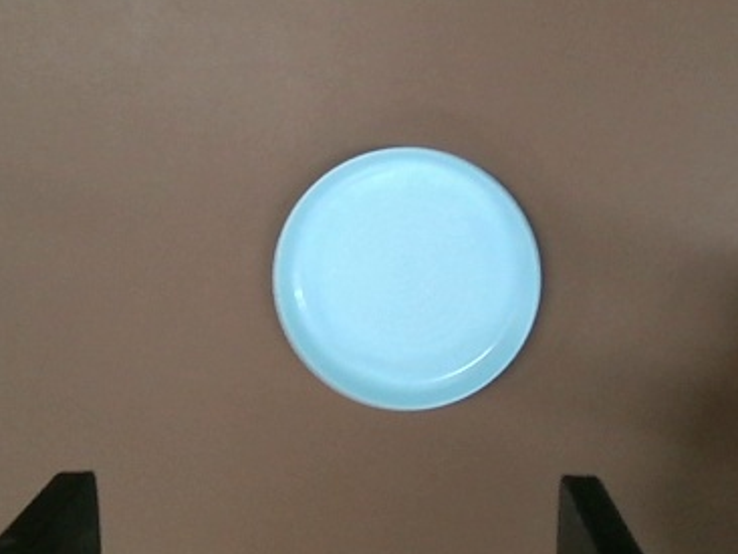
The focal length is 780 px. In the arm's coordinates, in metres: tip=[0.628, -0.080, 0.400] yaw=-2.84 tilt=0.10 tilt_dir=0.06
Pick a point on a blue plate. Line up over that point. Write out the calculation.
Blue plate: at (408, 279)
Where the gripper would land: (417, 273)
Offset right in the image ≈ -0.006 m
Offset up in the image ≈ -0.003 m
Image right, in the arm's axes = (cos(yaw), sin(yaw)) = (cos(-2.84), sin(-2.84)) = (-0.955, -0.297)
Image up, in the arm's axes = (-sin(yaw), cos(yaw)) = (0.297, -0.955)
Move = offset right × image right + offset up × image up = -0.006 × (-0.955, -0.297) + (-0.003) × (0.297, -0.955) = (0.005, 0.005) m
Target = tip + move = (0.628, -0.080) + (0.005, 0.005) = (0.633, -0.075) m
Distance to move = √(0.005² + 0.005²) = 0.007 m
Lined up before moving (within 0.02 m)? 0.007 < 0.02, so yes
